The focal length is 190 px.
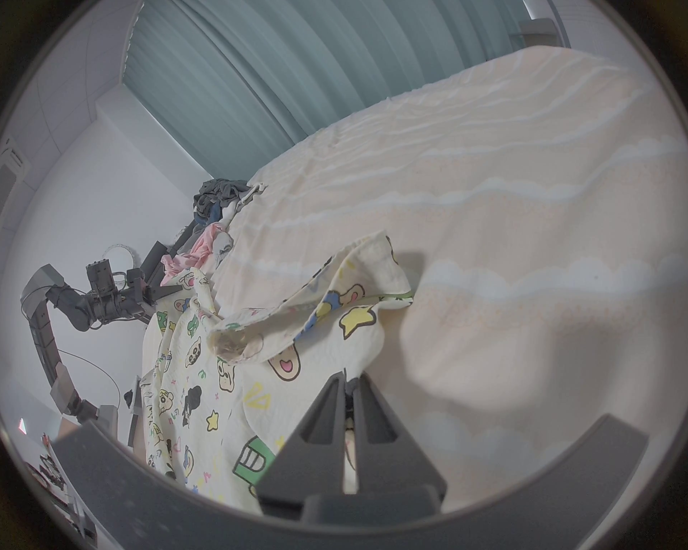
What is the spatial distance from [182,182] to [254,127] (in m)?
1.402

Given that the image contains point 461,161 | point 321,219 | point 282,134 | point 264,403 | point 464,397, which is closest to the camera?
point 464,397

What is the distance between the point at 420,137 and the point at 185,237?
273.0 centimetres

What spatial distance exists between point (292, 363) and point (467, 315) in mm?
101

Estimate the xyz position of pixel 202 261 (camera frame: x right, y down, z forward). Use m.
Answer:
(-0.428, -0.040, 0.480)

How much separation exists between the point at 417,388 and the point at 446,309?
0.041m

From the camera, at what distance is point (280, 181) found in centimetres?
51.8

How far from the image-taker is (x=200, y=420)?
0.125 m

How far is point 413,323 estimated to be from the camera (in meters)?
0.090

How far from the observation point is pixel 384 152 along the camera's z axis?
245 millimetres

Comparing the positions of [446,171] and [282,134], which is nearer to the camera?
[446,171]

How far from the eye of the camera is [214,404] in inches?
5.01

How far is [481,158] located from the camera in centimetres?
12.8

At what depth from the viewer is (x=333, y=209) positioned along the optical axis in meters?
0.218

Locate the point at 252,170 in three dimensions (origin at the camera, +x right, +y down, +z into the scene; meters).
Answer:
(-0.976, -1.122, 1.714)

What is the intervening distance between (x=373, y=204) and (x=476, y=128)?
0.167 meters

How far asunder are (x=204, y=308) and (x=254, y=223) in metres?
0.200

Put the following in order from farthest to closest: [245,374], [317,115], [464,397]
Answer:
[317,115] → [245,374] → [464,397]

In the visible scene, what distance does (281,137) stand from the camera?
1.258m

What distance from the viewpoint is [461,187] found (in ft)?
0.408

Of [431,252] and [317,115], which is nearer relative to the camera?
[431,252]

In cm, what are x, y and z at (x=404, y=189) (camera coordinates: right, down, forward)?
(5.8, -8.1, 16.3)

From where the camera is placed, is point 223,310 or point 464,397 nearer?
point 464,397
